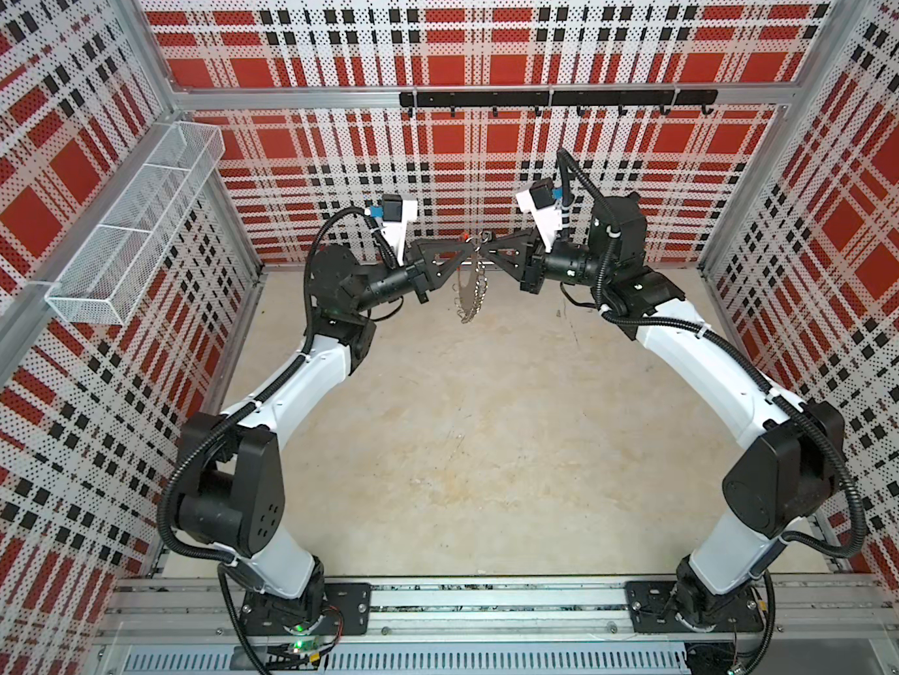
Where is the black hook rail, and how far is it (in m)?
(666, 98), 0.910 m
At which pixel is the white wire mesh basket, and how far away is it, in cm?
(104, 283), 69.8 cm
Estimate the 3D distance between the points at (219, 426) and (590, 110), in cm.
87.8
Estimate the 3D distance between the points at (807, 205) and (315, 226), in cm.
107.8
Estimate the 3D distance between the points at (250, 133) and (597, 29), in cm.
71.4
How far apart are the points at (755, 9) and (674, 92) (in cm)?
16.9
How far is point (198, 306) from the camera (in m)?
1.046
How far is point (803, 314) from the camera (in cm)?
93.7
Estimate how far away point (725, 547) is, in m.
0.583
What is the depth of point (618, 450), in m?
0.926
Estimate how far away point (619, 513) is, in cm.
85.4
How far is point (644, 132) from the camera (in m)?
1.016
